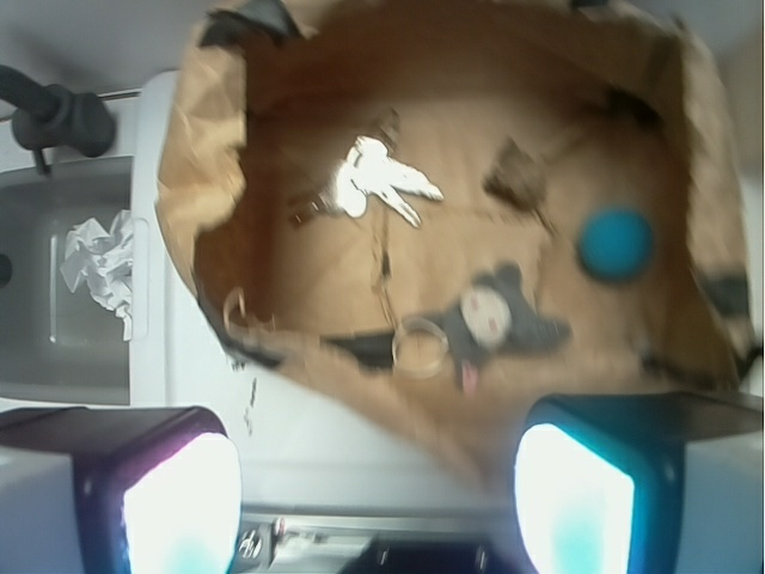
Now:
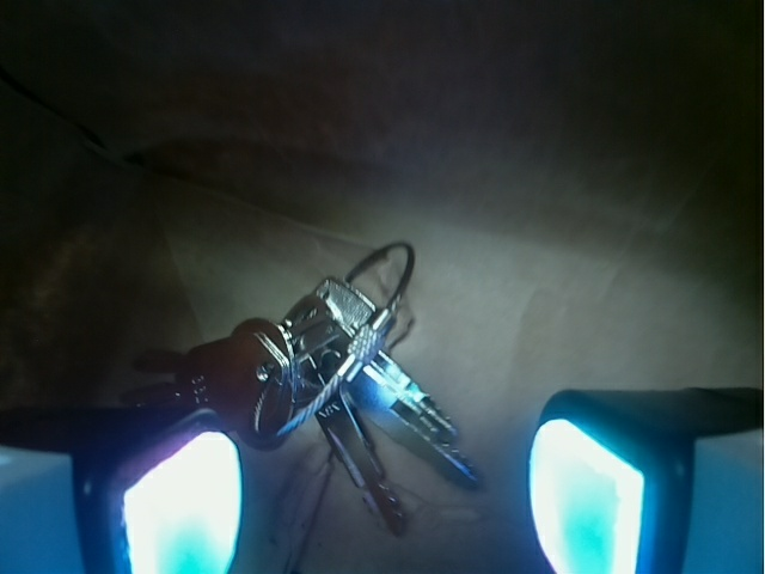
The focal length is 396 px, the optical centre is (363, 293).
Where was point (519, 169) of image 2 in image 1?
[421, 76]
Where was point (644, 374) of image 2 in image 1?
[490, 141]
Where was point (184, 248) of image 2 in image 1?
[291, 151]
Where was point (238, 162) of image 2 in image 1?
[303, 106]
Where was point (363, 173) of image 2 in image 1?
[360, 96]
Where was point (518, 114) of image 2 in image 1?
[415, 55]
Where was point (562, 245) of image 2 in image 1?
[446, 102]
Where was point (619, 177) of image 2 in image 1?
[458, 68]
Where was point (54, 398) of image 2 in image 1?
[256, 233]
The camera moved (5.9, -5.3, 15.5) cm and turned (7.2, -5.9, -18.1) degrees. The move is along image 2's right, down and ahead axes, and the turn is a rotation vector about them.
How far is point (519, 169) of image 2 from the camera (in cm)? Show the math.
In image 1: (421, 76)
Lens distortion: small
With the camera's turn undone = (421, 76) rotated by (-7.2, 5.9, 18.1) degrees = (514, 165)
Shift in x = 514 - 519 = -5 px, too small to triangulate
Estimated depth: about 9.8 cm
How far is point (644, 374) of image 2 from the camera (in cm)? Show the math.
In image 1: (490, 141)
Lens distortion: too large to triangulate
Estimated depth: about 9.5 cm
